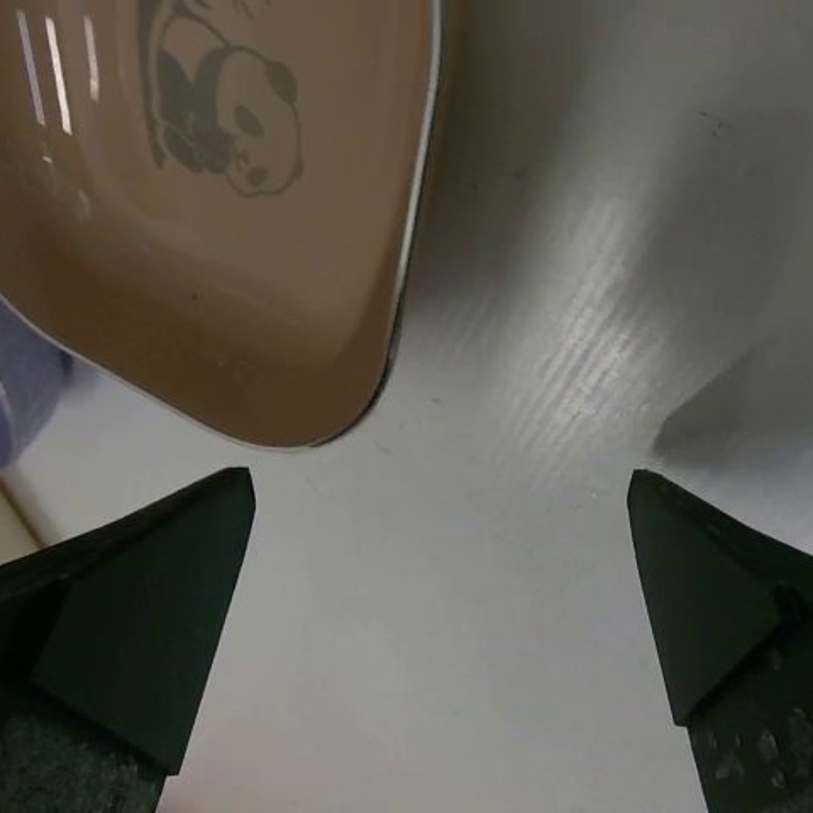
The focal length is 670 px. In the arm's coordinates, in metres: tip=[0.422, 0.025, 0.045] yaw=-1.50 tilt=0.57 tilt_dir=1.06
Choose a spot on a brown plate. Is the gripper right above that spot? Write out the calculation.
Brown plate: pixel (180, 182)
Spot straight below the gripper: (493, 424)
Offset right in the image ≈ -0.085 m
Offset up in the image ≈ 0.053 m
Image right, in the arm's axes = (cos(yaw), sin(yaw)) = (cos(-1.50), sin(-1.50)) = (0.071, -0.997)
Image up, in the arm's axes = (-sin(yaw), cos(yaw)) = (0.997, 0.071)
Move = offset right × image right + offset up × image up = -0.085 × (0.071, -0.997) + 0.053 × (0.997, 0.071) = (0.047, 0.089) m
Target = tip + move = (0.422, 0.025) + (0.047, 0.089) = (0.469, 0.114) m
Distance to move = √(0.047² + 0.089²) = 0.101 m
Lined up (within 0.02 m)? 0.101 ≥ 0.02, so no
